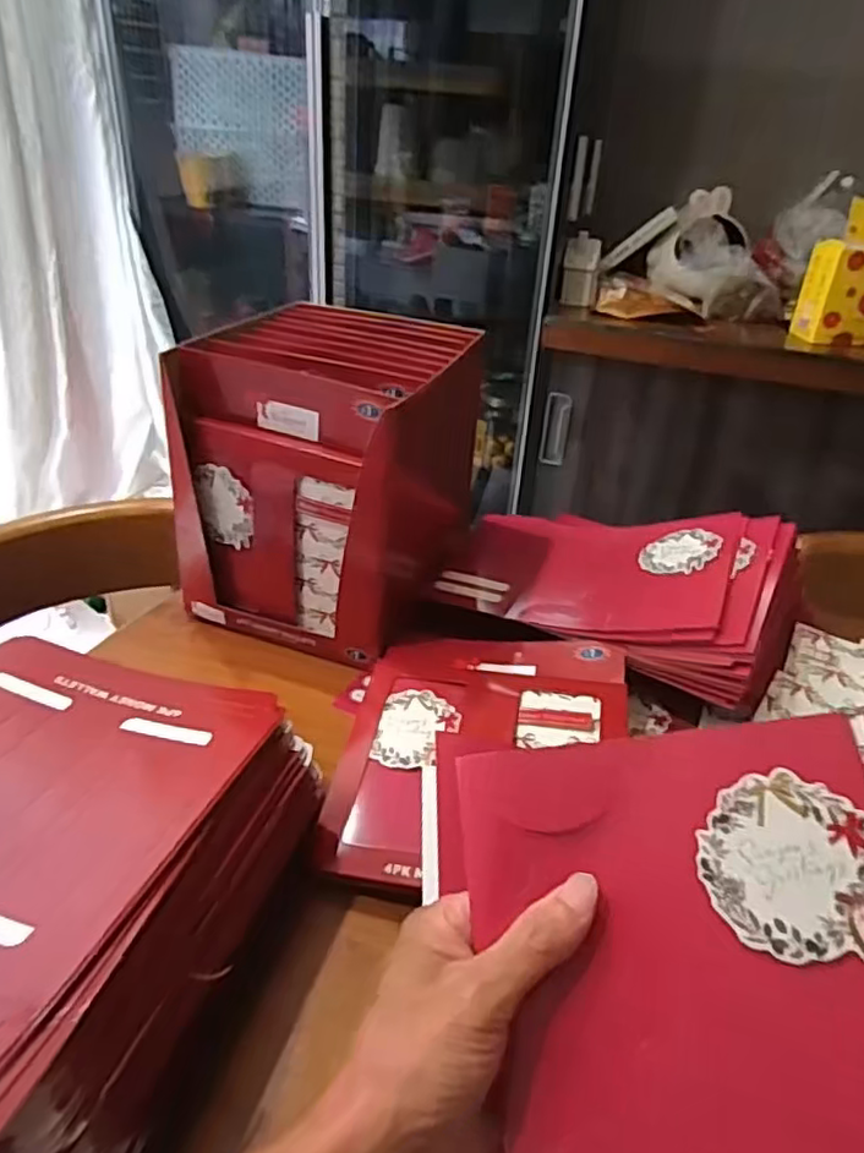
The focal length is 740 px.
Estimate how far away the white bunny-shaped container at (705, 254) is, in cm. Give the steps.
Opposite edges: (650, 288), (777, 288)
True span ≈ 21.7 cm
Apparent span = 777 - 650 = 127 px
Depth = focal length * true span / apparent span = 740 * 21.7 / 127 = 126.4 cm
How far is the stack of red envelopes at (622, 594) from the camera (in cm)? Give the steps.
Opposite edges: (467, 532), (786, 656)
True span ≈ 29.9 cm
Apparent span = sqrt((786 - 467)^2 + (656 - 532)^2) = 342 px
Depth = focal length * true span / apparent span = 740 * 29.9 / 342 = 64.7 cm
